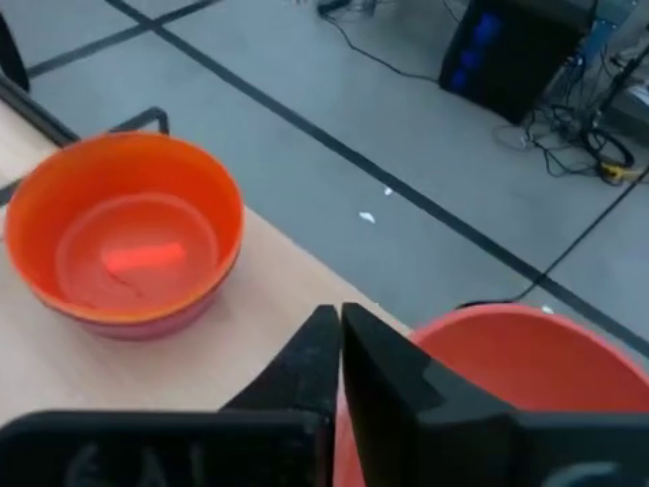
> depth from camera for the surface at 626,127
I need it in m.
2.32
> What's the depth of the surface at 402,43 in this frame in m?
2.46
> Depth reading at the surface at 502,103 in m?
2.20
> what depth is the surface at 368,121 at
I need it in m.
2.02
